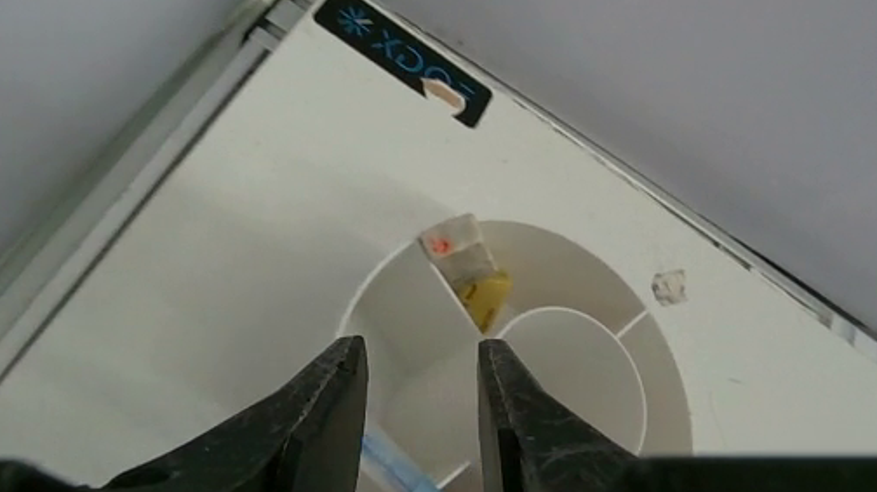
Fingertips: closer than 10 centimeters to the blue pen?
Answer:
yep
